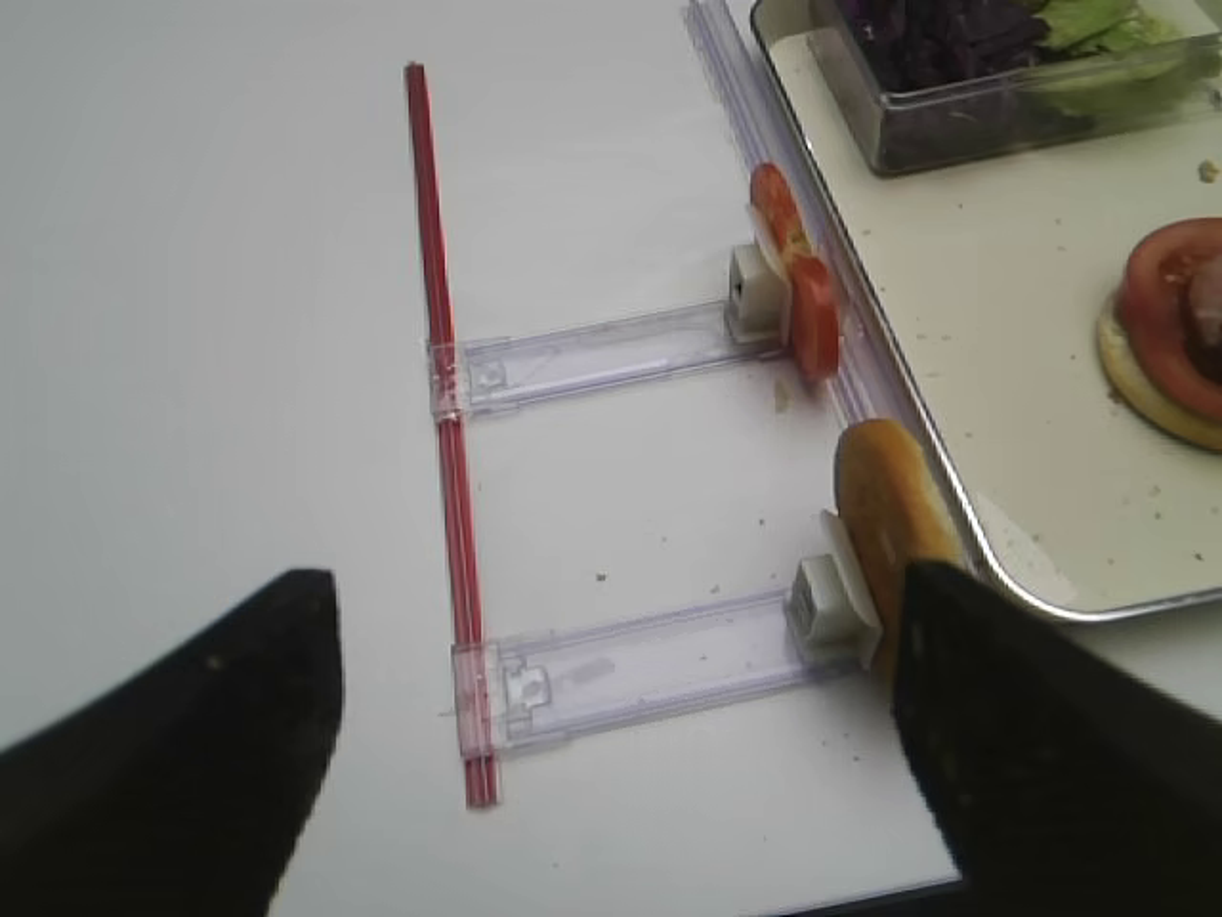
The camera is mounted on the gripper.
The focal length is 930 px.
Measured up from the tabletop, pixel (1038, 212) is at 0 mm.
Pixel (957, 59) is 22 mm above the tabletop.
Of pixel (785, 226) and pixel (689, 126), pixel (785, 226) is higher.
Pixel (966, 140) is 17 mm above the tabletop.
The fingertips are 211 mm off the tabletop.
